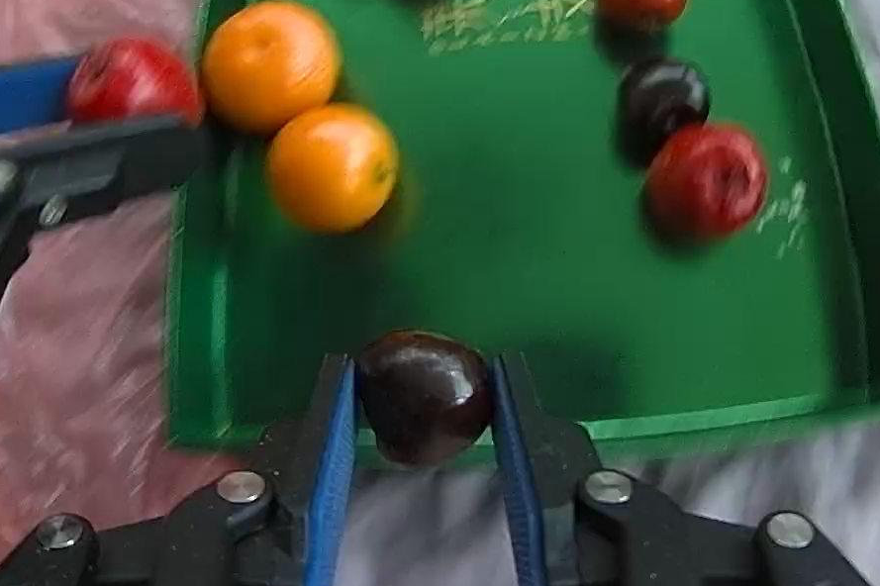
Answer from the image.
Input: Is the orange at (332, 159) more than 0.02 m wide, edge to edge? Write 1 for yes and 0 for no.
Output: 1
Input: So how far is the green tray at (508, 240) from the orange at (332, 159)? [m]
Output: 0.058
